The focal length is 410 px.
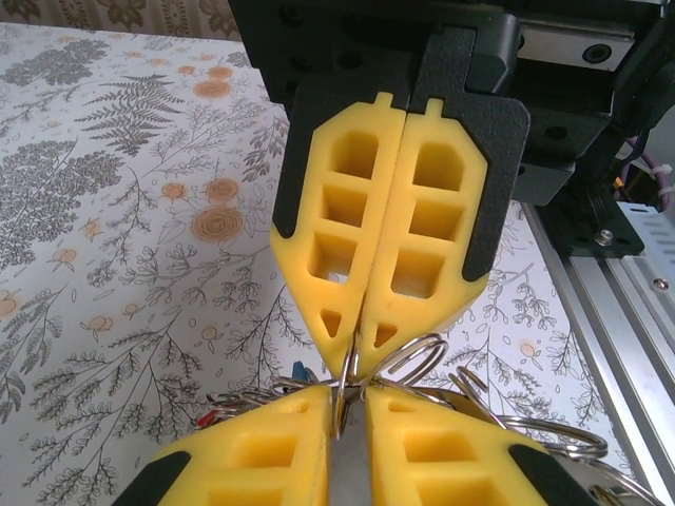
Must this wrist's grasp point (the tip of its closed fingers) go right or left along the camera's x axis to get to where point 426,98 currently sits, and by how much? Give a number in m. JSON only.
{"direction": "right", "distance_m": 0.017}

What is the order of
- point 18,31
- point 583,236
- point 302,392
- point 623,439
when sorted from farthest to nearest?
point 18,31, point 583,236, point 623,439, point 302,392

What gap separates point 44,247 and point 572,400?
0.365 m

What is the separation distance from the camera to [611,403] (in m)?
0.244

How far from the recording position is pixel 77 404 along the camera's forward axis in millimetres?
220

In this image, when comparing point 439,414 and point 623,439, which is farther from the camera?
point 623,439

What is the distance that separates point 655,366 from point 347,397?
10.56 inches

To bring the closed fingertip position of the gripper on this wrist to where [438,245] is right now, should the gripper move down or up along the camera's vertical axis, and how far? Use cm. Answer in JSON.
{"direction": "up", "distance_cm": 3.6}

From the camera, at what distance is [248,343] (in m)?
0.253

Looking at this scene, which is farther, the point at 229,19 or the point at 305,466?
the point at 229,19

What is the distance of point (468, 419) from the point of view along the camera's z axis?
0.240ft

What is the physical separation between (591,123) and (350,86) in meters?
0.069

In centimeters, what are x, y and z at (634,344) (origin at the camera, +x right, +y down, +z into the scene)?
(19.7, 6.1, 27.4)

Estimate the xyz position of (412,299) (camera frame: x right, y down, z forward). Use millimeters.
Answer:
(16, 10, 91)

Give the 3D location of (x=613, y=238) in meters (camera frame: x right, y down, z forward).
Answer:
(0.220, -0.012, 0.329)

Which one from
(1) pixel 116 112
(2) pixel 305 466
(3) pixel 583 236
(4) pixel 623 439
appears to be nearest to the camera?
(2) pixel 305 466

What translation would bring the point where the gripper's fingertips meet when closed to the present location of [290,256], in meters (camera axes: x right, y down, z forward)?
(-0.013, -0.034, 0.002)

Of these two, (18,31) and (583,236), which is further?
(18,31)

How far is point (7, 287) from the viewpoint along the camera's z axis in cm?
26.6

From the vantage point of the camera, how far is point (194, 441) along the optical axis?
0.068 metres

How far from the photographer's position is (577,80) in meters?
0.111

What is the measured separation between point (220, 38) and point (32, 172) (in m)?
0.365

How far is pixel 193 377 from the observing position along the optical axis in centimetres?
23.5

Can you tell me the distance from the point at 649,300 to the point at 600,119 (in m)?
0.256

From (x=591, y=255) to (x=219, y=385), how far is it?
0.294m

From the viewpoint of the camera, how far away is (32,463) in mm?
200

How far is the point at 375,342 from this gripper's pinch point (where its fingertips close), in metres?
0.015
